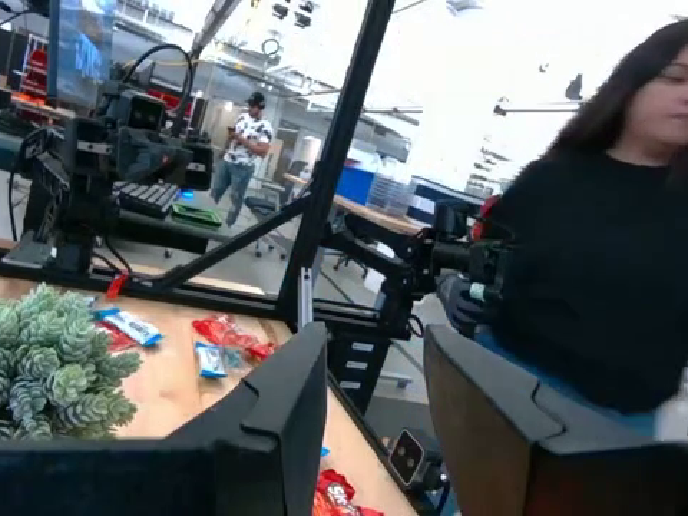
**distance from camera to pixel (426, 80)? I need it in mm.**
4641

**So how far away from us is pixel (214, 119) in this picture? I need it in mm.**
4472

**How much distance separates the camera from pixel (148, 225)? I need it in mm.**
1022

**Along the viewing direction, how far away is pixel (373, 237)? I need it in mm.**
1003

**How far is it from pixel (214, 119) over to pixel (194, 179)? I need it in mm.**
4166

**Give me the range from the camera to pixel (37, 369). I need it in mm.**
267

